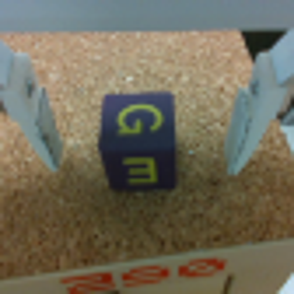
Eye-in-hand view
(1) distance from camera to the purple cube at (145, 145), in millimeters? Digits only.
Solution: 164
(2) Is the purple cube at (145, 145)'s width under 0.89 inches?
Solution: no
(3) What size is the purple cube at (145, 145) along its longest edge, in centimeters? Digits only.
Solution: 4.6
